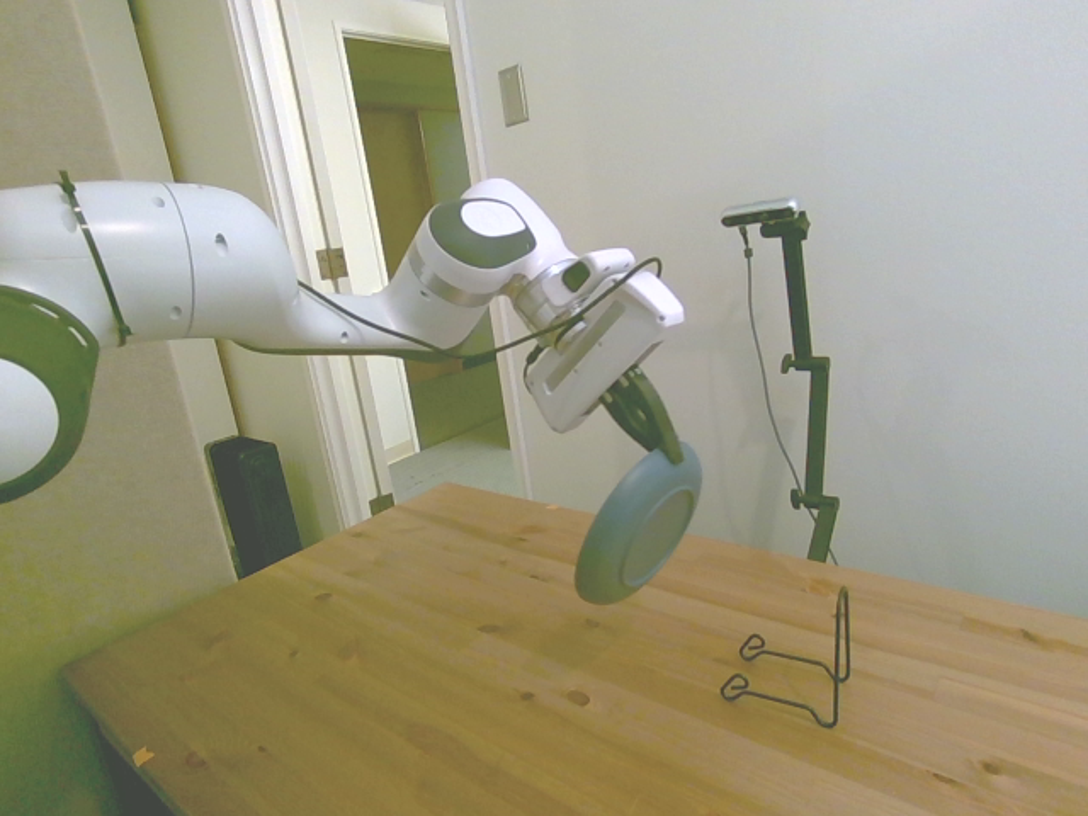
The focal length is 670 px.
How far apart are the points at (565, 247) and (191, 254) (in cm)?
35.7
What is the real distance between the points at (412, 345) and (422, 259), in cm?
9.8
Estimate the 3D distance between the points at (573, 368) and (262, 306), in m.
0.305
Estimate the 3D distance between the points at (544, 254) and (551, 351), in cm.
9.9
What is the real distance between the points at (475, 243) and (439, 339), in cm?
11.6
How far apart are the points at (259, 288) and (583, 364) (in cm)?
31.3
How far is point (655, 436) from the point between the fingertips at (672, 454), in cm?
2.6
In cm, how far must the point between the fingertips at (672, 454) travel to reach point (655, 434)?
2.7
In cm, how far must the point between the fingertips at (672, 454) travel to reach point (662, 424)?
3.2
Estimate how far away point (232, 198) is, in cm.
47.8
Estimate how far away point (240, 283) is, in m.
0.469
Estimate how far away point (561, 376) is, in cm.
69.7
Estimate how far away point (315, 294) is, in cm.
62.0
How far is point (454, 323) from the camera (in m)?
0.658
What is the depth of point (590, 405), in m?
0.718
